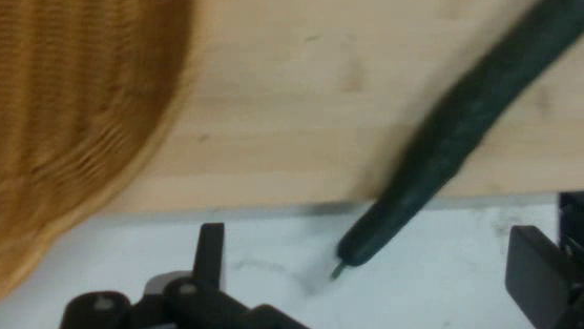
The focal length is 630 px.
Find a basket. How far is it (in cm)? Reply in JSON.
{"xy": [45, 139], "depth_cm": 38.0}
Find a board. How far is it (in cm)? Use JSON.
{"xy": [340, 34], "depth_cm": 42.2}
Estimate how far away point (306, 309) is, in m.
0.39
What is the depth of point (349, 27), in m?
0.42
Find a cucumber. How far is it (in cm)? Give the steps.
Position in the image: (478, 119)
Opposite edges: (448, 92), (489, 130)
Size in pixels = √((489 - 448)² + (130 - 92)²) = 56 px
Physical size ≈ 3.6 cm
Depth = focal length · physical size / size in pixels = 630 · 3.6 / 56 = 40.5 cm
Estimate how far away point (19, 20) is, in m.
0.39
